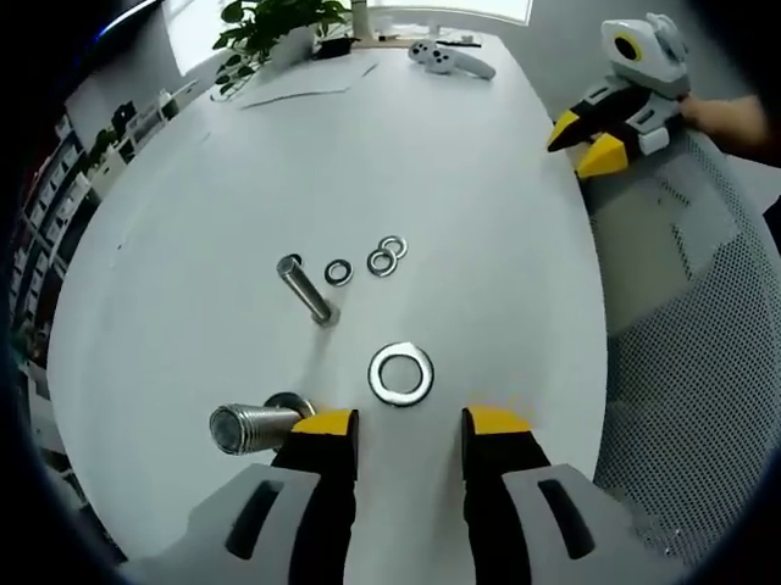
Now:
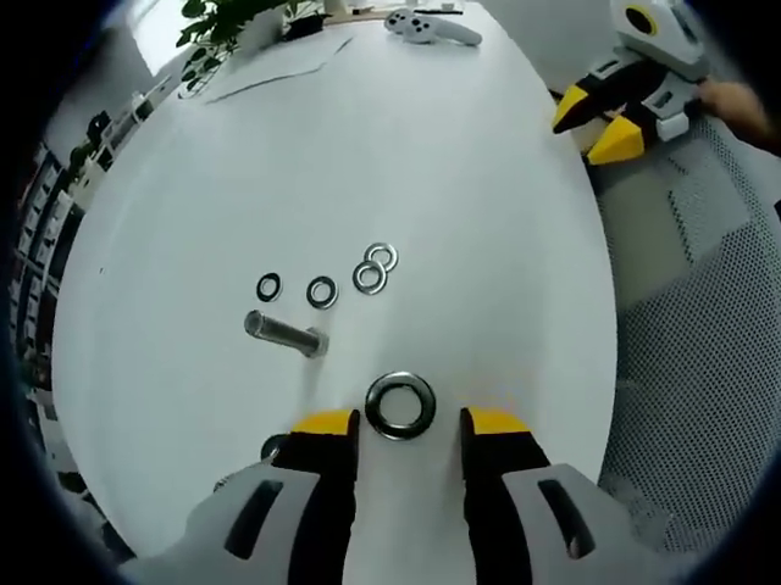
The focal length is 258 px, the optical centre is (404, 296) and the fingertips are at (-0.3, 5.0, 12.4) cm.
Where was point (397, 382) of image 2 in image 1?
[399, 353]
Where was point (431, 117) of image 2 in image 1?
[445, 139]
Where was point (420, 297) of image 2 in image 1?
[425, 283]
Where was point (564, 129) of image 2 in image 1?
[558, 148]
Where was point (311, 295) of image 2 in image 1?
[329, 274]
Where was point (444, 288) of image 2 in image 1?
[447, 277]
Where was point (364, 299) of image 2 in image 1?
[375, 280]
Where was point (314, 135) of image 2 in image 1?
[339, 146]
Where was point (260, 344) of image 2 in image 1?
[279, 304]
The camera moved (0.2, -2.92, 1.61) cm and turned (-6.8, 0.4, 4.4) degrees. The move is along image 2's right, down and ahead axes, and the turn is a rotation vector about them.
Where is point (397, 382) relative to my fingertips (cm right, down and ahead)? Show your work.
Same point in image 1: (399, 353)
Lens distortion: small
Corrected for the turn = (399, 353) rotated by (6.8, -0.4, -4.4) degrees = (400, 322)
Shift in y = 322 - 382 = -60 px
Pixels from centre = 322 - 296 = 26 px
Depth = (focal length * move down - pixels from centre * move ahead) / shift = (258 * (-2.92) - 26 * 1.61) / (-60) = (-753.36 - 41.86) / (-60) = -795.22 / (-60) = 13.3 cm
Right of the camera = (x - centre x) * depth / focal length = (397 - 404) * 13.3 / 258 = -0.4 cm
Down from the camera = (y - centre y) * depth / focal length = (382 - 296) * 13.3 / 258 = 4.4 cm
Offset = (right, down, depth) - fingertips = (-0.4, 4.4, 13.3) - (-0.3, 5.0, 12.4) = (-0.1, -0.6, 0.9) cm
Between the fingers? maybe
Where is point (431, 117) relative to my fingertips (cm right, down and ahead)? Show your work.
Same point in image 1: (445, 139)
Lens distortion: too large to triangulate
Depth ~ 19.1 cm
Right of the camera ~ 2.4 cm
Down from the camera ~ -16.2 cm
Offset = (right, down, depth) - fingertips = (2.4, -16.2, 19.1) - (-0.3, 5.0, 12.4) = (2.7, -21.2, 6.7) cm
Between the fingers? no
